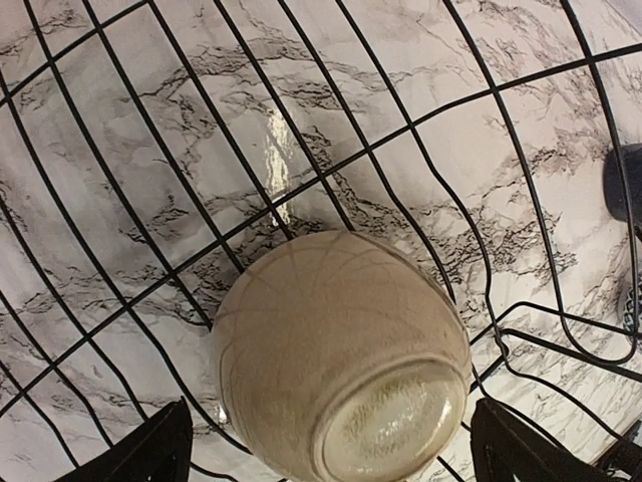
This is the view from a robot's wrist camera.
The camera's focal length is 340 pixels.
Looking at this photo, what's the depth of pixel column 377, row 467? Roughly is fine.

about 10 cm

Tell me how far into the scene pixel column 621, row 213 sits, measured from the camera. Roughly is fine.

about 25 cm

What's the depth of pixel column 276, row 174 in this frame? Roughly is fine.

about 16 cm

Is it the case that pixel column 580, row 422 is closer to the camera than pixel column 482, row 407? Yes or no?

no

